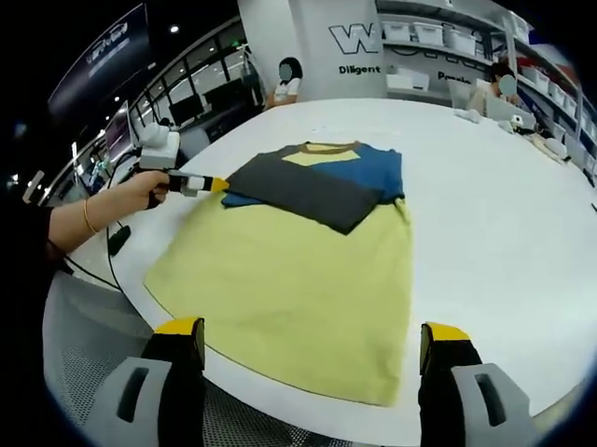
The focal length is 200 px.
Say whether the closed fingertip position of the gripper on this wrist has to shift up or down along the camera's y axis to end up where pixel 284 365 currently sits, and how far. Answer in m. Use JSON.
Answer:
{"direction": "down", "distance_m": 0.058}

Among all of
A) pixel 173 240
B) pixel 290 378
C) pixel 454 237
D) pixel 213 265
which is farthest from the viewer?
pixel 173 240

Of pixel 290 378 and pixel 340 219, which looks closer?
pixel 290 378

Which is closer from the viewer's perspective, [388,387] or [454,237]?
[388,387]

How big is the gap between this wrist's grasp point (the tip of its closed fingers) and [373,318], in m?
0.058

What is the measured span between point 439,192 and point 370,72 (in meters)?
2.531

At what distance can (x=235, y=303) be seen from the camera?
0.633ft

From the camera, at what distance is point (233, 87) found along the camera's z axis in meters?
2.374

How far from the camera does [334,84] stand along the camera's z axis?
202.6 cm

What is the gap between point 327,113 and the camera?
666 millimetres

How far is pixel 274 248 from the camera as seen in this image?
237mm

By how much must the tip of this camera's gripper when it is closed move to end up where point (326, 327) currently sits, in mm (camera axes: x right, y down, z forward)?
(5, 28, 32)

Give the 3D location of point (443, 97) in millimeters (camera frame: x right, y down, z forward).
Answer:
(1358, -1378, 1279)

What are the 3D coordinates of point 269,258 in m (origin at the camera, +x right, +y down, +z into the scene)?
(-0.047, 0.030, 0.227)

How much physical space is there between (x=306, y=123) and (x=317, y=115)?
0.119 m

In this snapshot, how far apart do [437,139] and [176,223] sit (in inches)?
25.05

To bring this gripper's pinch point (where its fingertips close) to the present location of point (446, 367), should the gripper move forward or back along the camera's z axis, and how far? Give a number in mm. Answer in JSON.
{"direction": "back", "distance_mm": 76}

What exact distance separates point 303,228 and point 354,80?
262.6cm

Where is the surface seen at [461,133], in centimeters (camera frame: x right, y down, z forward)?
(46.9, -30.8, 41.3)

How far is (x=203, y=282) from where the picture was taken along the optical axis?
218 mm

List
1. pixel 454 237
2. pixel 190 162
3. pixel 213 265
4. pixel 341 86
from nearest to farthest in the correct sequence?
pixel 454 237
pixel 213 265
pixel 190 162
pixel 341 86

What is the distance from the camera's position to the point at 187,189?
0.280 m

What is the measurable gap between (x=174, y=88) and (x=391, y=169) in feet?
16.901

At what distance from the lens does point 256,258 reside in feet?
0.757

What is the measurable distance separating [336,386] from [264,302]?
0.356 feet

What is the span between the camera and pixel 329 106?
0.754m
